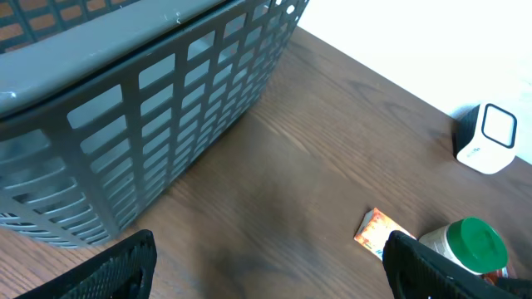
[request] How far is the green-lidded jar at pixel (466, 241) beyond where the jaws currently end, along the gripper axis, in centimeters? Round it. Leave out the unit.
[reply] 18
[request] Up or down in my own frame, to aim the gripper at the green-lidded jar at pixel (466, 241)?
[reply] down
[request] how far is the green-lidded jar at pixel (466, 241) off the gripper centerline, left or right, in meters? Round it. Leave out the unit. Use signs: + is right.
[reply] +0.24
